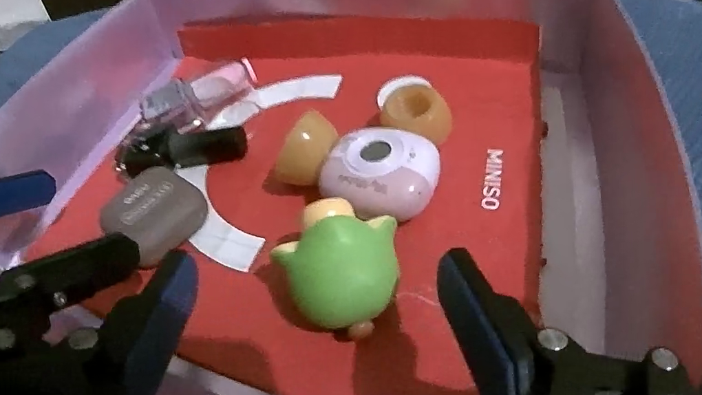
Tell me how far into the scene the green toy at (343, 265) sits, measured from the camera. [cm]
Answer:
13.5
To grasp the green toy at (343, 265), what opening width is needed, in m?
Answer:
0.039
